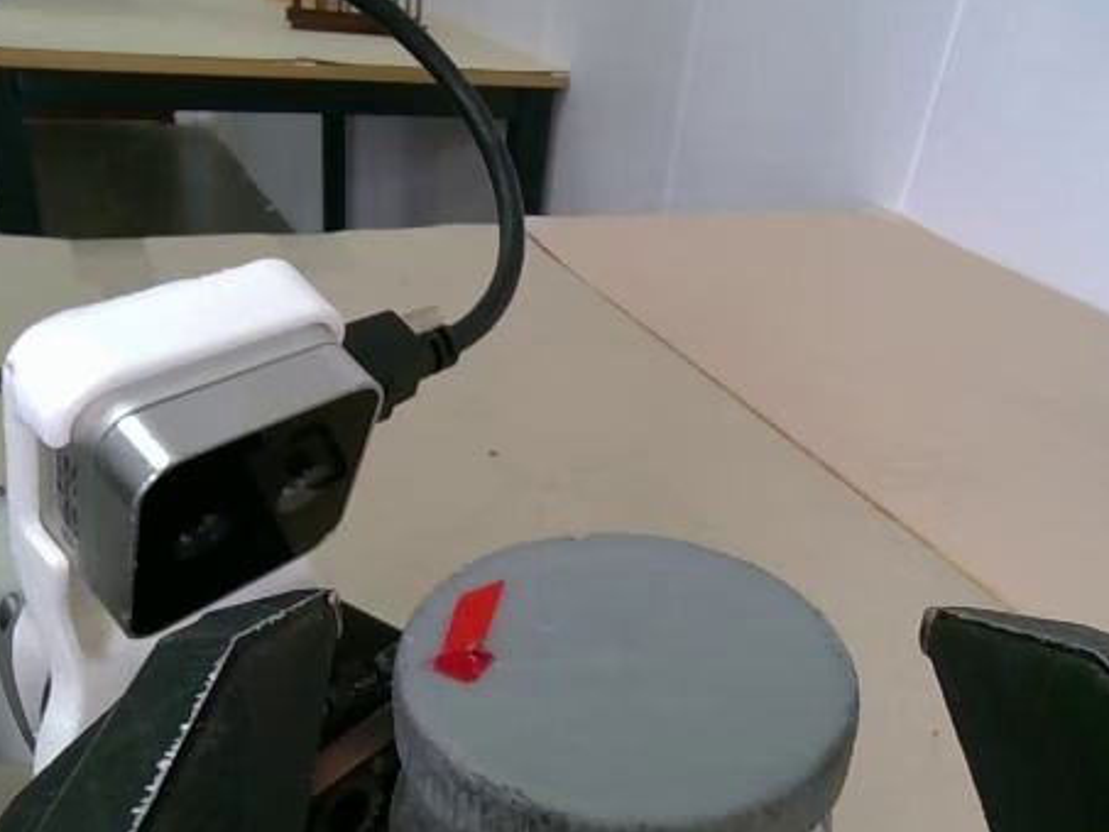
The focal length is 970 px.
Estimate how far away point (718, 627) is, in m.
0.102
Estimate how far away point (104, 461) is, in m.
0.119
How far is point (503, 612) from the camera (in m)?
0.101
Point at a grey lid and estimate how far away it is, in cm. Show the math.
Location: (659, 718)
Opposite edges: (394, 688), (852, 734)
Size in pixels = sqrt((852 - 394)**2 + (734 - 688)**2) = 460 px
Physical size ~ 4.5 cm
Depth = focal length * physical size / size in pixels = 970 * 4.5 / 460 = 9.5 cm
